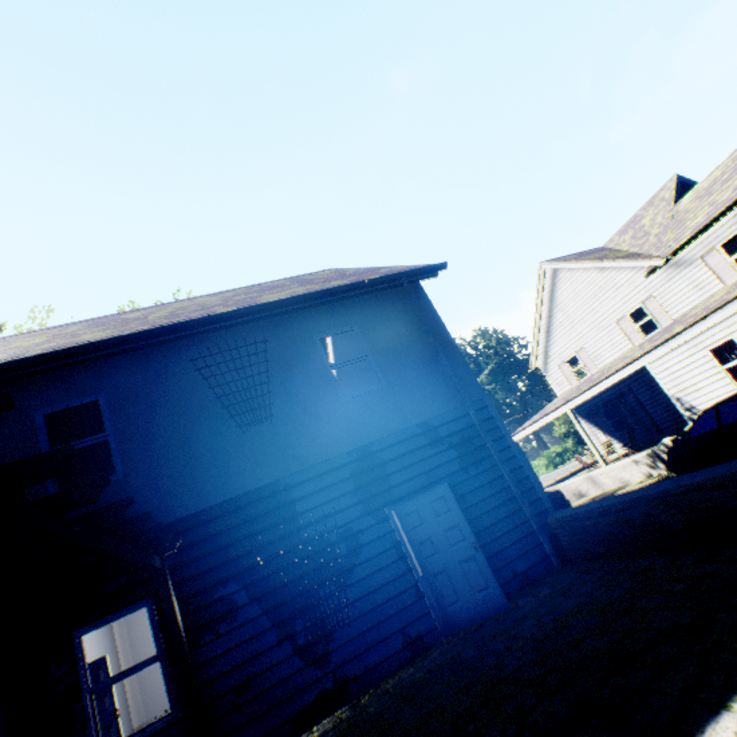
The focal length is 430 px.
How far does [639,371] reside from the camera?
71.9 ft

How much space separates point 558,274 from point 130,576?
24.7m

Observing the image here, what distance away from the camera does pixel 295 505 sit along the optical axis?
7.54m

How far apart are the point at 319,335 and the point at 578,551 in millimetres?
6542

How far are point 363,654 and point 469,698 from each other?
2.50 metres

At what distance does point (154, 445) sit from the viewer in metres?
7.45

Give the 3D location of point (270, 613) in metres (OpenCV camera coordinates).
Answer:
(-1.53, 3.80, 6.74)

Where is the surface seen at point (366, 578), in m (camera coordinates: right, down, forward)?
(-0.03, 3.53, 7.28)

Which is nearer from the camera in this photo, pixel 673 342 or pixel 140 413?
pixel 140 413

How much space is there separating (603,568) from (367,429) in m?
4.53

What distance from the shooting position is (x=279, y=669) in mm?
6443

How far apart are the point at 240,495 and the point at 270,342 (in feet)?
10.1

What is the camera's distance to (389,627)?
7.02 metres

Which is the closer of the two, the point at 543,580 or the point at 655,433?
the point at 543,580

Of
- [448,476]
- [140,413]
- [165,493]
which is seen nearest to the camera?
[165,493]

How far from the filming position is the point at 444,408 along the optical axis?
29.9 ft

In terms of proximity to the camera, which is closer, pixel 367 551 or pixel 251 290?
pixel 367 551

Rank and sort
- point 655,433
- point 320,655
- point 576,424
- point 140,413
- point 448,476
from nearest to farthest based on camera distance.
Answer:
point 320,655, point 140,413, point 448,476, point 576,424, point 655,433

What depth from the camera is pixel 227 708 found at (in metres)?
6.11

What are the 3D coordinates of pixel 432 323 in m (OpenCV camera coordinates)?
(1.50, -1.06, 10.08)

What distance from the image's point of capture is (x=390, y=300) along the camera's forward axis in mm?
10105

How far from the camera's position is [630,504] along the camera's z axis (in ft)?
21.8

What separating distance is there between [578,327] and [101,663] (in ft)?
81.6
